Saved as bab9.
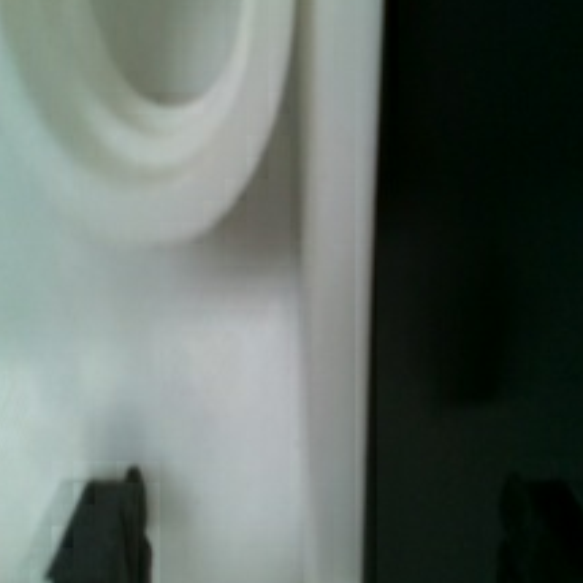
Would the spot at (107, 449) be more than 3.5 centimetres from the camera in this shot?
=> Yes
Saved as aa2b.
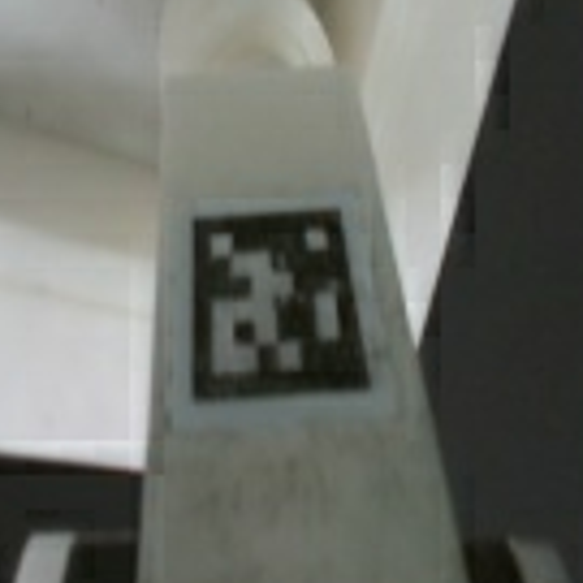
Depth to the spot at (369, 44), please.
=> 13.0 centimetres
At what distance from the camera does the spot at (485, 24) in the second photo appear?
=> 13.4 centimetres
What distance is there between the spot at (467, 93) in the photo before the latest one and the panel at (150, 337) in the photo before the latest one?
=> 6.3 centimetres
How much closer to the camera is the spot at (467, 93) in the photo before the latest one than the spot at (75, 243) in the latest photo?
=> 4.8 centimetres
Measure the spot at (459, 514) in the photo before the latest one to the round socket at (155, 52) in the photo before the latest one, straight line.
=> 8.2 centimetres
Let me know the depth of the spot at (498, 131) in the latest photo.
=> 17.9 centimetres
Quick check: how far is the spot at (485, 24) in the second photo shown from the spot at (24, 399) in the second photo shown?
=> 9.9 centimetres
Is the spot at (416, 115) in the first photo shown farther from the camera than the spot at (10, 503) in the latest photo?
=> No
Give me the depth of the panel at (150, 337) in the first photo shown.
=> 8.0 centimetres
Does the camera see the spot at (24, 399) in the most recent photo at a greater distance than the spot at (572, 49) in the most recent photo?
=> No
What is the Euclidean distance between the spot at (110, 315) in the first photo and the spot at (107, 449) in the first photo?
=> 1.7 centimetres
